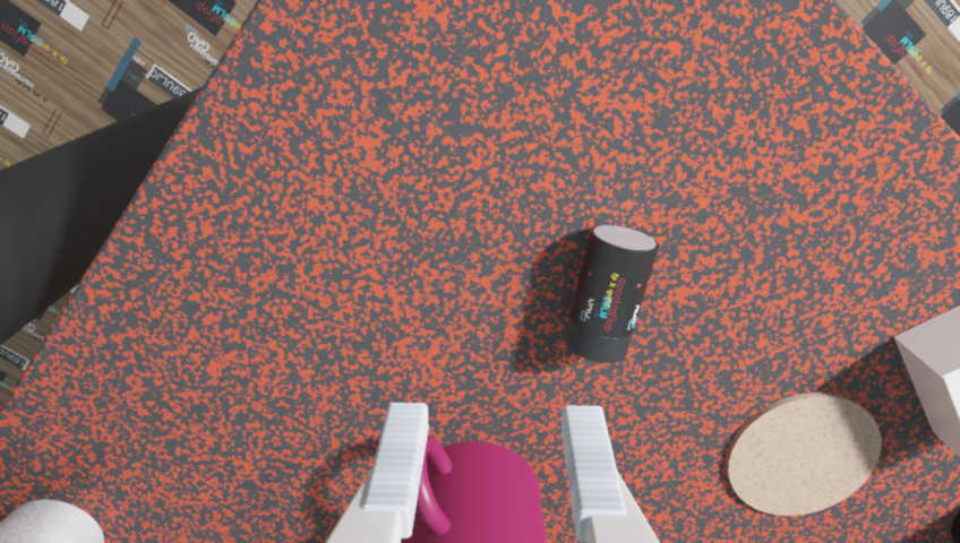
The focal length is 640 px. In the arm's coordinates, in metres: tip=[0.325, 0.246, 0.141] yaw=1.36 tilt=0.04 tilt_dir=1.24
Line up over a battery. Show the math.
Battery: at (609, 292)
Going straight down, the gripper lands at: (480, 178)
Gap right in the picture ≈ 0.060 m
Gap up in the picture ≈ -0.045 m
Picture right, in the arm's axes = (cos(yaw), sin(yaw)) = (cos(1.36), sin(1.36)) = (0.209, 0.978)
Picture up, in the arm's axes = (-sin(yaw), cos(yaw)) = (-0.978, 0.209)
Move = gap right * picture right + gap up * picture up = 0.060 * (0.209, 0.978) + (-0.045) * (-0.978, 0.209) = (0.057, 0.049) m
Target = tip + move = (0.325, 0.246) + (0.057, 0.049) = (0.382, 0.295) m
Length of the move = sqrt(0.057^2 + 0.049^2) = 0.075 m
Lined up before the move (within 0.02 m)? 0.075 >= 0.02, so no
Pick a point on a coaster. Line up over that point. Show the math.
Coaster: at (803, 454)
Going straight down, the gripper lands at: (480, 178)
Gap right in the picture ≈ 0.190 m
Gap up in the picture ≈ -0.167 m
Picture right, in the arm's axes = (cos(yaw), sin(yaw)) = (cos(1.36), sin(1.36)) = (0.209, 0.978)
Picture up, in the arm's axes = (-sin(yaw), cos(yaw)) = (-0.978, 0.209)
Move = gap right * picture right + gap up * picture up = 0.190 * (0.209, 0.978) + (-0.167) * (-0.978, 0.209) = (0.203, 0.151) m
Target = tip + move = (0.325, 0.246) + (0.203, 0.151) = (0.528, 0.397) m
Length of the move = sqrt(0.203^2 + 0.151^2) = 0.253 m
Lined up before the move (within 0.02 m)? 0.253 >= 0.02, so no
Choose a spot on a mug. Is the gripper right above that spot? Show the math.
Mug: at (476, 496)
Going straight down, the gripper lands at: (480, 178)
Gap right in the picture ≈ -0.003 m
Gap up in the picture ≈ -0.158 m
Picture right, in the arm's axes = (cos(yaw), sin(yaw)) = (cos(1.36), sin(1.36)) = (0.209, 0.978)
Picture up, in the arm's axes = (-sin(yaw), cos(yaw)) = (-0.978, 0.209)
Move = gap right * picture right + gap up * picture up = -0.003 * (0.209, 0.978) + (-0.158) * (-0.978, 0.209) = (0.154, -0.036) m
Target = tip + move = (0.325, 0.246) + (0.154, -0.036) = (0.479, 0.210) m
Length of the move = sqrt(0.154^2 + (-0.036)^2) = 0.158 m
Lined up (within 0.02 m)? 0.158 >= 0.02, so no
